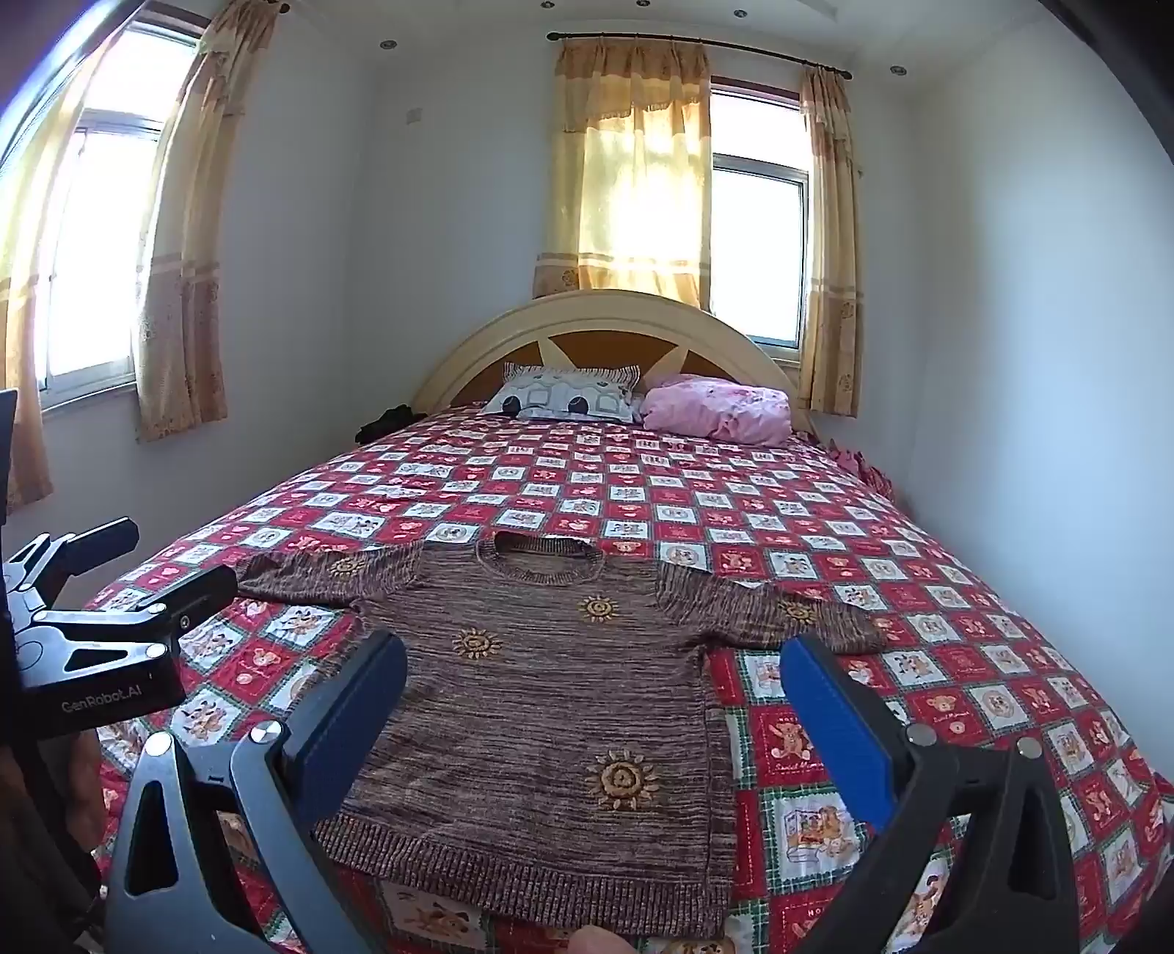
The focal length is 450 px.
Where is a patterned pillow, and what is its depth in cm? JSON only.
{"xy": [540, 392], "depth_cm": 175.4}
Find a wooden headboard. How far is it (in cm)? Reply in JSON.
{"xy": [577, 329], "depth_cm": 191.7}
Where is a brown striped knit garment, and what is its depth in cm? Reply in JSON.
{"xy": [548, 773], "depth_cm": 31.1}
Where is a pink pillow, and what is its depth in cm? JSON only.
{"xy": [687, 405], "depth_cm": 160.9}
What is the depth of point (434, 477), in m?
1.056
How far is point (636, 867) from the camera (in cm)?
23.6
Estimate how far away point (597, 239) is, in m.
1.789
